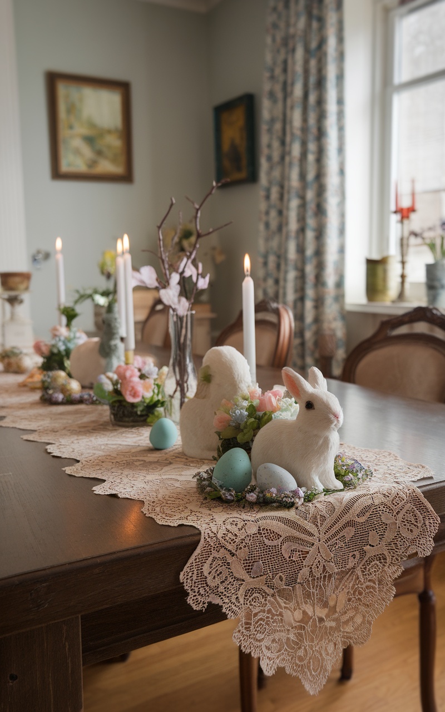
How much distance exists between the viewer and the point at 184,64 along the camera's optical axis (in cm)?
440

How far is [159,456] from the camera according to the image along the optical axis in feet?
3.20

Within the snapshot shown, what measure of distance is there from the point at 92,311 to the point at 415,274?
214 centimetres

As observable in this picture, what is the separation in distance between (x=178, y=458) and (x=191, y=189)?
3787 mm

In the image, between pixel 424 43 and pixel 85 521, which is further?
pixel 424 43

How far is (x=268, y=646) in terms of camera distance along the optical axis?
2.22 feet

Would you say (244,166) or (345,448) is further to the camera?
(244,166)

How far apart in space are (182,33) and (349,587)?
4477 mm

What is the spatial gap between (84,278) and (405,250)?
2125mm

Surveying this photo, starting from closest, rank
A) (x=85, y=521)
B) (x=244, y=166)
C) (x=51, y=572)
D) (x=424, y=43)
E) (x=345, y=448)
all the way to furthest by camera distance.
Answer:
(x=51, y=572), (x=85, y=521), (x=345, y=448), (x=424, y=43), (x=244, y=166)

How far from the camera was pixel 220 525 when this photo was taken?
0.68 metres

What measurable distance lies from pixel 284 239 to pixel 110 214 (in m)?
1.37

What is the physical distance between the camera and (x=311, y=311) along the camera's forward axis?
129 inches

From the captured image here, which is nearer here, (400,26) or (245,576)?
(245,576)

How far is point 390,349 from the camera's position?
1.77 meters

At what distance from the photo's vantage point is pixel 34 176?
13.0 feet

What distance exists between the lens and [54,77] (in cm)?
394

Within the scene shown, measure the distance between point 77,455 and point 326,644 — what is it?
487 mm

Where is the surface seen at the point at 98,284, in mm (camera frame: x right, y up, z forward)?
(-841, 483, 4188)

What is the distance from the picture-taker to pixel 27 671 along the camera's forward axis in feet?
2.08

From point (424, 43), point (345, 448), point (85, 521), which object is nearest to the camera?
point (85, 521)

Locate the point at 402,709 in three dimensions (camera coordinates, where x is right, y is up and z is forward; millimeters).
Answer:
(446, -876, 1534)

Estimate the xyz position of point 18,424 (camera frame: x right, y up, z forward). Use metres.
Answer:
(-0.41, -0.14, 1.24)
